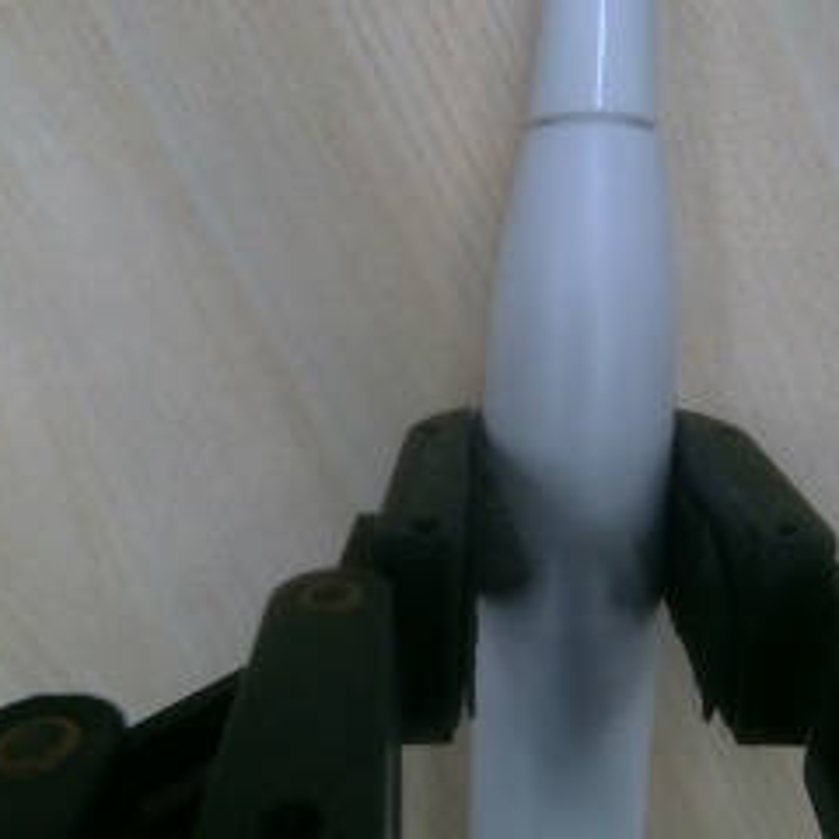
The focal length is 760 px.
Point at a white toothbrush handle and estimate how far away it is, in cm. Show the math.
Position in the image: (582, 330)
Edges: (487, 417), (672, 423)
Size in the image = sqrt((672 - 487)^2 + (423 - 417)^2) = 185 px
Physical size: about 2.1 cm
Depth = focal length * physical size / size in the image = 760 * 2.1 / 185 = 8.6 cm
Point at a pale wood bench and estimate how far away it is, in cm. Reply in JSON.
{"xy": [106, 263], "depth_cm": 11.1}
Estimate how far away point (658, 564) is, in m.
0.090
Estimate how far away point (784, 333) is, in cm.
10.9
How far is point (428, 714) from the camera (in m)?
0.075
